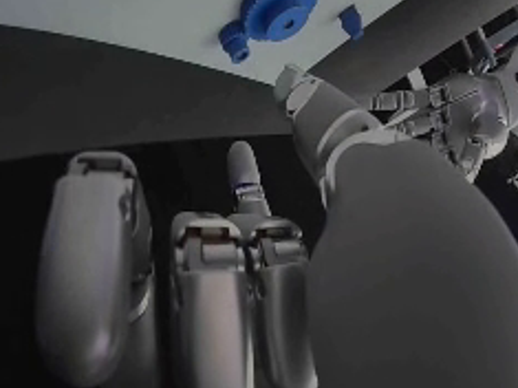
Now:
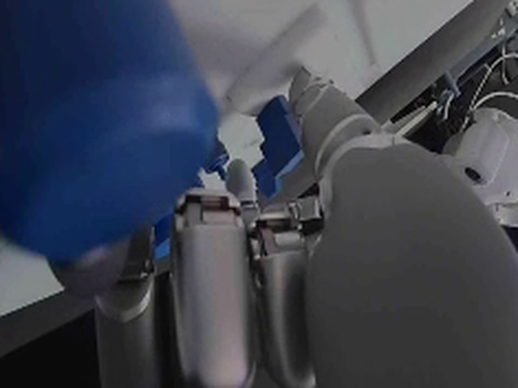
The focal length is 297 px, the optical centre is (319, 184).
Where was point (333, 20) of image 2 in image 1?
out of view
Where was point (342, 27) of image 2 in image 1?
out of view
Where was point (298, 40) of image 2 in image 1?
out of view
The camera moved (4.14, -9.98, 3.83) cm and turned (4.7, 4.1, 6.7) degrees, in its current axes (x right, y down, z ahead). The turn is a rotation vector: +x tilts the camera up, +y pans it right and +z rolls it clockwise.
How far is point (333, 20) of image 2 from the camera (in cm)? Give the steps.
Same point in image 1: out of view, so can't triangulate
Estimated depth ≈ 12.8 cm
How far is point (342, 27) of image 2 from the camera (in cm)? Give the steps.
Same point in image 1: out of view, so can't triangulate
Estimated depth ≈ 13.8 cm
